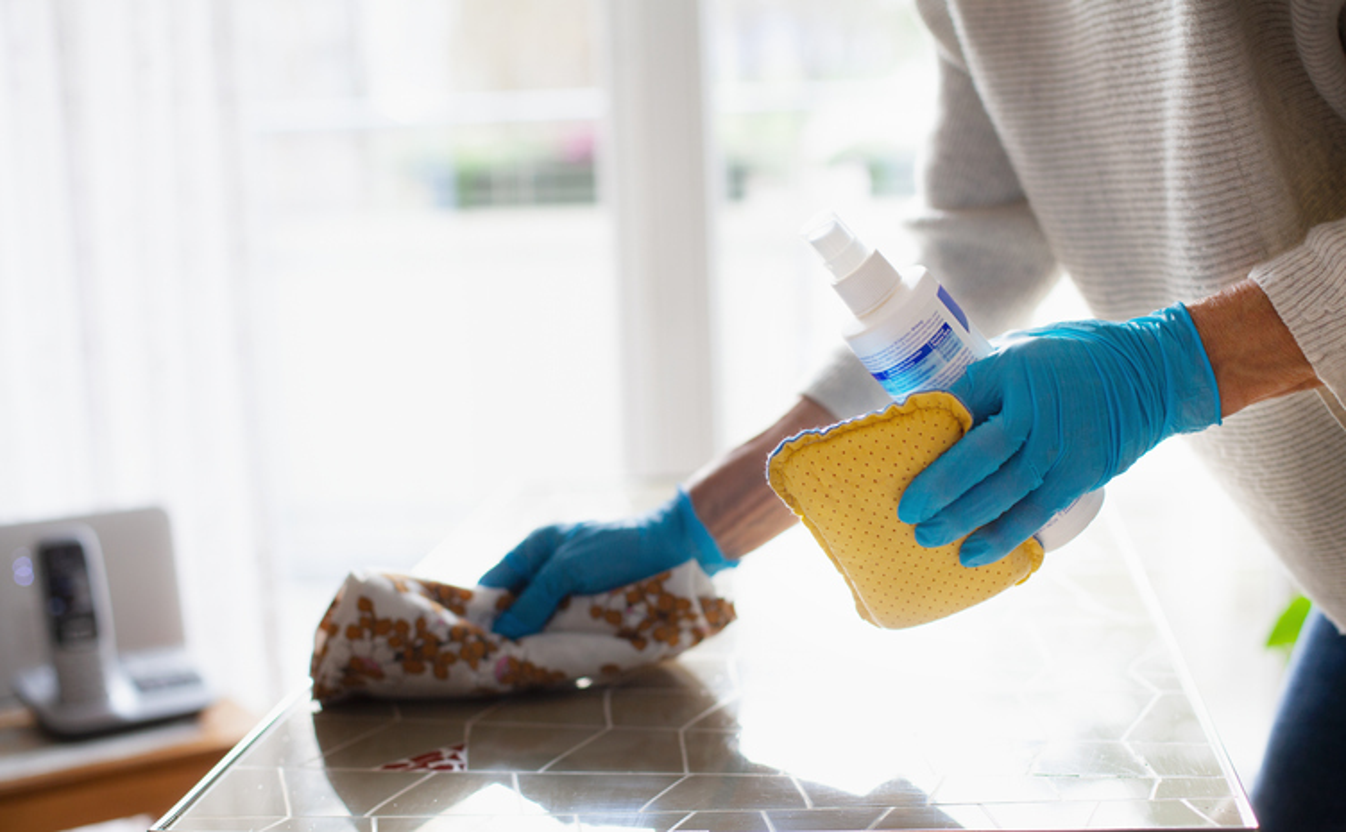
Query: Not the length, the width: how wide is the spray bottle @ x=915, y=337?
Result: About 5.5 cm.
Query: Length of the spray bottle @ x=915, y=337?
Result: About 20.4 cm.
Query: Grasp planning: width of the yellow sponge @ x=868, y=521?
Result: About 9.5 cm.
